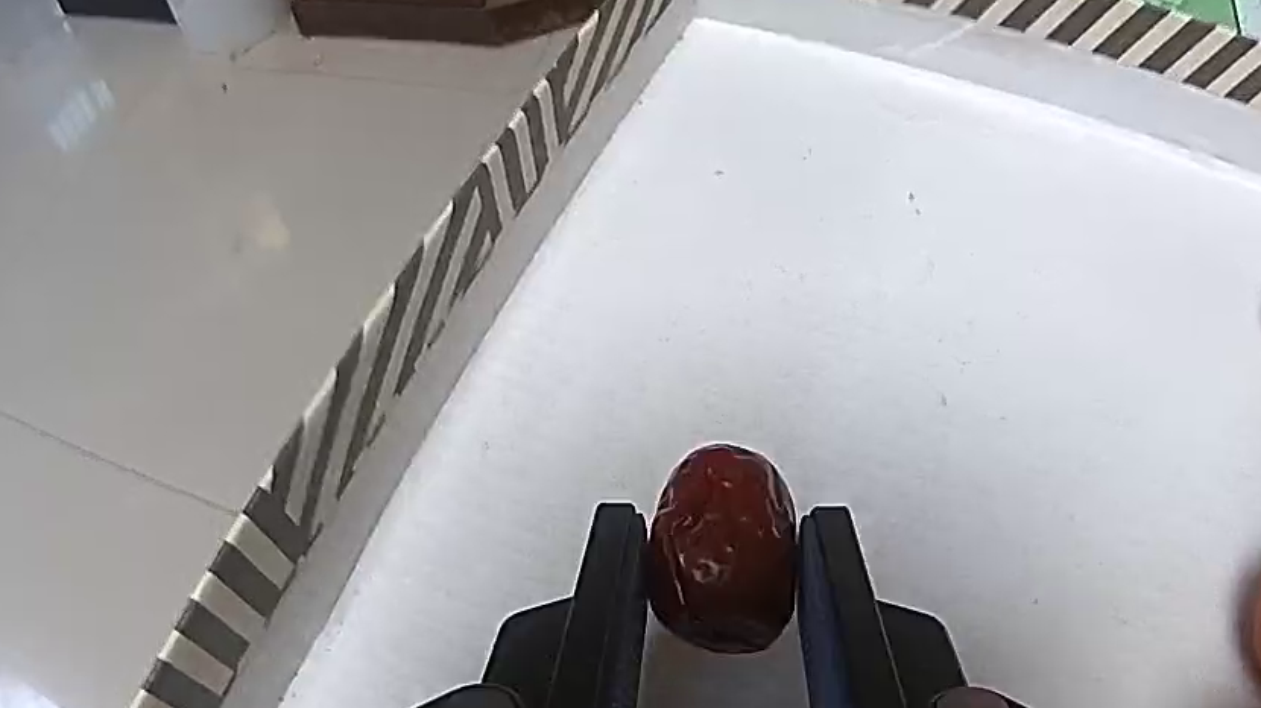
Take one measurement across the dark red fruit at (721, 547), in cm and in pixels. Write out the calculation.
Physical size ≈ 2.7 cm
Edges: (721, 444), (721, 651)
Apparent size = 651 - 444 = 207 px
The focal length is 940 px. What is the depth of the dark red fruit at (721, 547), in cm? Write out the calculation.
Distance = focal length * physical size / apparent size = 940 * 2.7 / 207 = 12.3 cm
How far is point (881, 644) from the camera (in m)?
0.089
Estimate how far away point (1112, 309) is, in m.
0.192
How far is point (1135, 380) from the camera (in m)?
0.181
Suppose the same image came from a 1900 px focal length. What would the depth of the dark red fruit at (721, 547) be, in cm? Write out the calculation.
Distance = focal length * physical size / apparent size = 1900 * 2.7 / 207 = 24.8 cm
